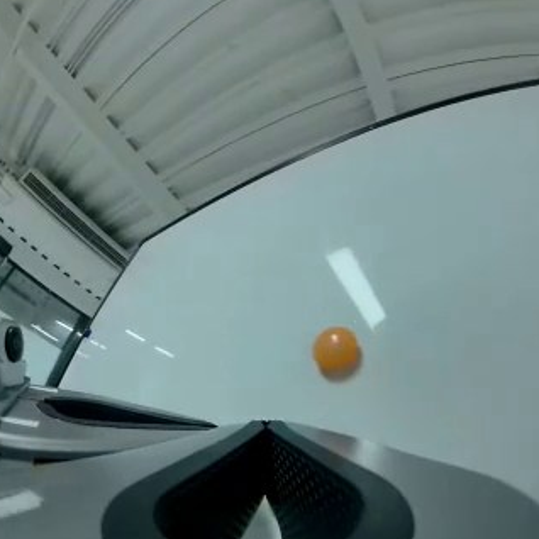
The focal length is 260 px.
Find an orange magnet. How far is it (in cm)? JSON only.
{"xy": [338, 353], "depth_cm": 15.5}
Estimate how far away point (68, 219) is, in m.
1.984
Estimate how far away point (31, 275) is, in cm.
321.2
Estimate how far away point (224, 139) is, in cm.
147.7
